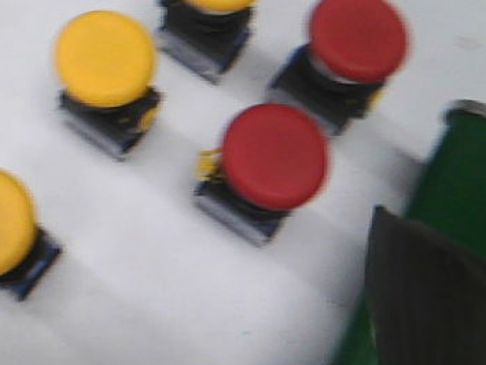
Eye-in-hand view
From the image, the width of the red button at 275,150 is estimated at 36 millimeters.
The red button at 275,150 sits 229 millimeters from the camera.
